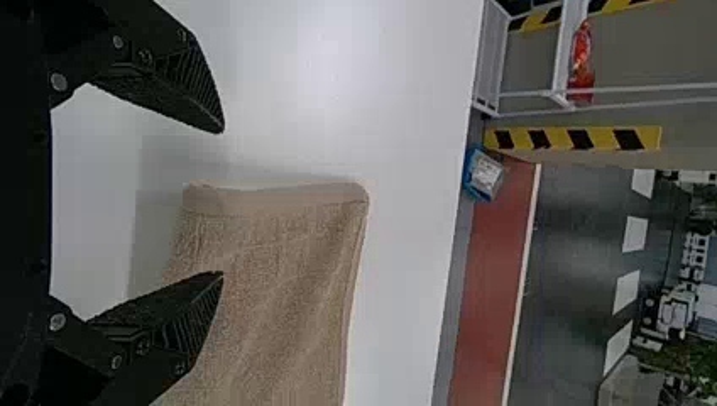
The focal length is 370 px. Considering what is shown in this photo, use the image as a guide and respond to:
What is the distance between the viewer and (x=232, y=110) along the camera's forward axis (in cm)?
24.5

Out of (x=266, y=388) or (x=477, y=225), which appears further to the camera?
(x=477, y=225)

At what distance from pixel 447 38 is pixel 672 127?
1614mm

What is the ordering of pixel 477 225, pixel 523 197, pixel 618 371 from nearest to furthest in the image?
pixel 477 225, pixel 523 197, pixel 618 371

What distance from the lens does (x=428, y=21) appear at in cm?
36.8

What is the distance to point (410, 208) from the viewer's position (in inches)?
14.94

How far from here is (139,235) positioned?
215mm

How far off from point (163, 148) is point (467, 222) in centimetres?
201.2

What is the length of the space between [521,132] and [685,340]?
8000 mm

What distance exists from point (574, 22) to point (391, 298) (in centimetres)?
171.2

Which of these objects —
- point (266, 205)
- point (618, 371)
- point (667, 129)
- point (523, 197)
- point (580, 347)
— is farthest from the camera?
point (618, 371)

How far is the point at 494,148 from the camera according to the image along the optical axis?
6.771ft

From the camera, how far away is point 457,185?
0.432m

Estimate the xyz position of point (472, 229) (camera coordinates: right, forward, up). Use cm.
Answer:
(66.5, 213.7, -16.2)

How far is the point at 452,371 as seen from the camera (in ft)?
7.122

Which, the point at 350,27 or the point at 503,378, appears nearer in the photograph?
the point at 350,27

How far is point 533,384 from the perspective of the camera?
10.578ft

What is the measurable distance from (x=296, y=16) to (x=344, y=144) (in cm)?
10.4

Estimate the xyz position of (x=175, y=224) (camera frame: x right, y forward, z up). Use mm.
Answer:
(-115, 229, -14)

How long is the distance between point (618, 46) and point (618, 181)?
3.760m

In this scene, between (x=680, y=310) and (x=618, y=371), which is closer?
(x=618, y=371)

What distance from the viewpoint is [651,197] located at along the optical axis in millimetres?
6607

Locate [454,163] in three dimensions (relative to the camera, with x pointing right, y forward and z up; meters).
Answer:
(0.110, 0.421, 0.044)
